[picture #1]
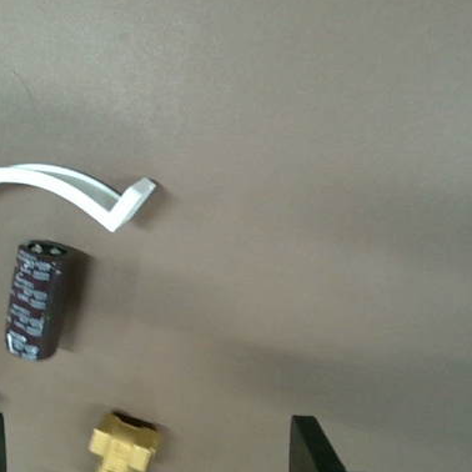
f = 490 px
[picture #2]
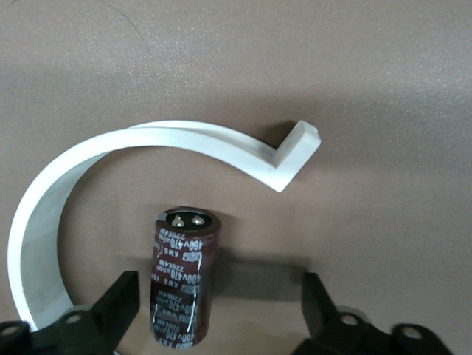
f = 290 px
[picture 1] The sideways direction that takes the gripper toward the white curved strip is left.
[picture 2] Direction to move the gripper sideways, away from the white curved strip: right.
